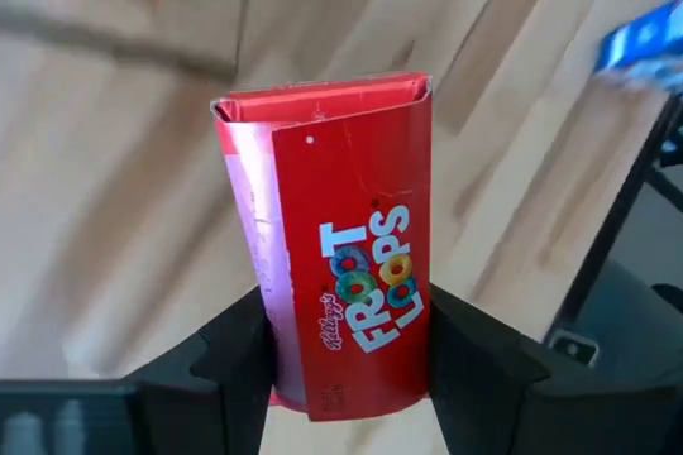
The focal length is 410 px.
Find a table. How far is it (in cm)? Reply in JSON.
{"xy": [60, 190], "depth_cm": 29.3}
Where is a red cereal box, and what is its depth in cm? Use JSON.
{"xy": [342, 240], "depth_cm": 7.2}
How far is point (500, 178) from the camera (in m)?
0.378
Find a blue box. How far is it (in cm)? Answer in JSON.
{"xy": [654, 37], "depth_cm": 35.8}
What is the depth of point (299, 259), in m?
0.074
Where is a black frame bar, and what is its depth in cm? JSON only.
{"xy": [601, 242], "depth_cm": 40.5}
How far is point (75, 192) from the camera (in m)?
0.295
